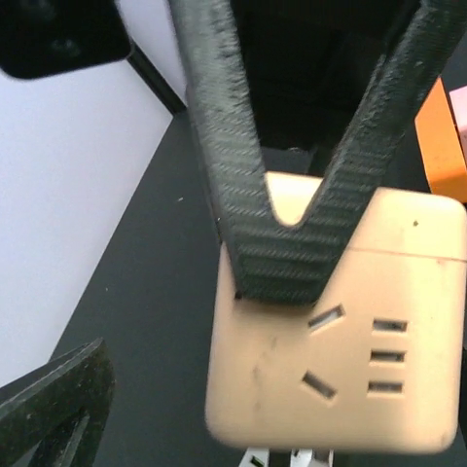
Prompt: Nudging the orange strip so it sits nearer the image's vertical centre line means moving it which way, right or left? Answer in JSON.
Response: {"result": "left"}

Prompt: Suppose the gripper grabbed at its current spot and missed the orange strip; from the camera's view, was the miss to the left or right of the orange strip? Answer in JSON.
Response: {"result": "left"}

